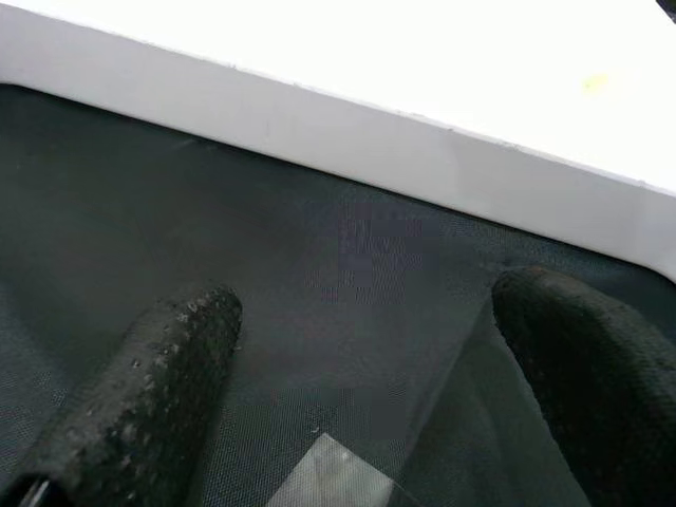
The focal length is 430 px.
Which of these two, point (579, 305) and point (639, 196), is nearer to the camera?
point (579, 305)

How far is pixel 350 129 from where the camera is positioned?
0.475ft

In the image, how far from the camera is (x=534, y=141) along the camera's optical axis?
0.440 feet

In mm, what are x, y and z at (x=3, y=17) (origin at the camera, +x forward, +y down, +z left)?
(144, -80, 114)

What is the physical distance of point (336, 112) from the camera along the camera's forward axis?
142mm

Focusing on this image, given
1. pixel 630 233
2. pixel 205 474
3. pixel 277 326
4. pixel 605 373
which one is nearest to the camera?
pixel 605 373

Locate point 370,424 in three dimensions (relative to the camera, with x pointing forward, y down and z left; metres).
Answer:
(0.103, 0.041, -0.007)

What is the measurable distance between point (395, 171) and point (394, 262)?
0.035 metres

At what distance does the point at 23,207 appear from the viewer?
12.7 centimetres

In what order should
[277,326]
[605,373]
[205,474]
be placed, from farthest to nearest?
[277,326] > [205,474] > [605,373]

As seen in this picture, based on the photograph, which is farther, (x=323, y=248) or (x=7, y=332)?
(x=323, y=248)

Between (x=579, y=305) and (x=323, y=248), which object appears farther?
(x=323, y=248)

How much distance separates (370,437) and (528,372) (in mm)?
40

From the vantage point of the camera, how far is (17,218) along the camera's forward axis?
4.88 inches

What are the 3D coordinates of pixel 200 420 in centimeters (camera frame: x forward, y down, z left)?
(7.2, 2.8, 2.4)

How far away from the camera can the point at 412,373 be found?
11.4 cm

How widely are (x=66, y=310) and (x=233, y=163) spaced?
2.79 inches

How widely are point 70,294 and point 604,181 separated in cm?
16.1

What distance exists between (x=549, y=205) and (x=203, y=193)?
0.382ft

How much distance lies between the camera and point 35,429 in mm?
93

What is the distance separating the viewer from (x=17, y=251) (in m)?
0.117

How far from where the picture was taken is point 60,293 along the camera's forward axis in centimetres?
11.2

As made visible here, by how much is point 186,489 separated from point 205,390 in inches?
0.60
